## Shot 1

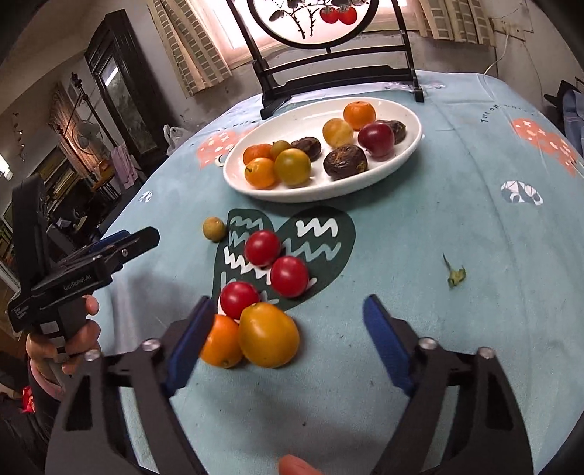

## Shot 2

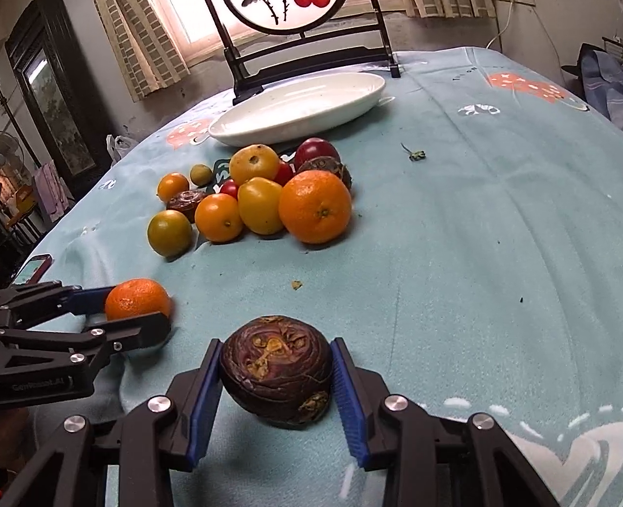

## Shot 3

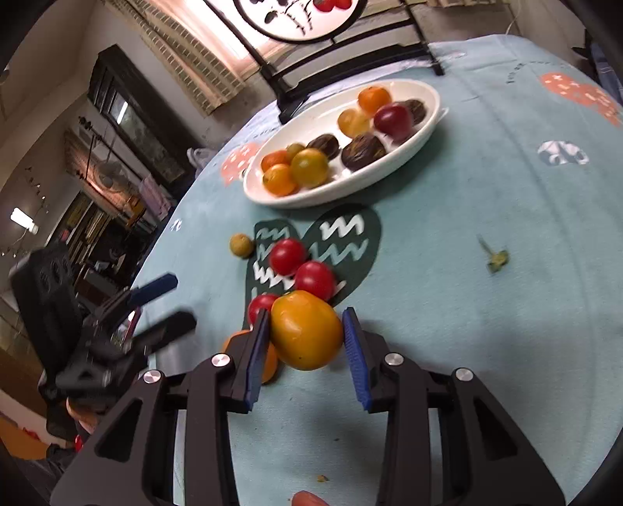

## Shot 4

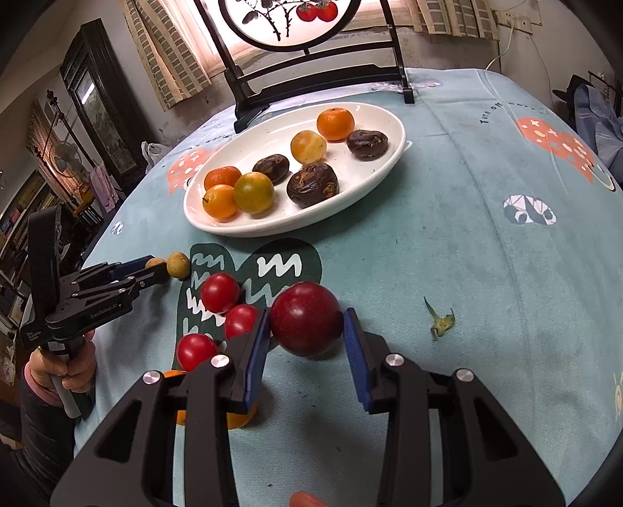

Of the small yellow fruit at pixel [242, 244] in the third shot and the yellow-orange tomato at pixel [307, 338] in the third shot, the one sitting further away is the small yellow fruit.
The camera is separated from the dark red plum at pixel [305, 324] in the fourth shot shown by 0.11m.
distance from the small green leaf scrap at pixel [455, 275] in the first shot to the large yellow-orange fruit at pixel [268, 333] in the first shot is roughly 0.13m
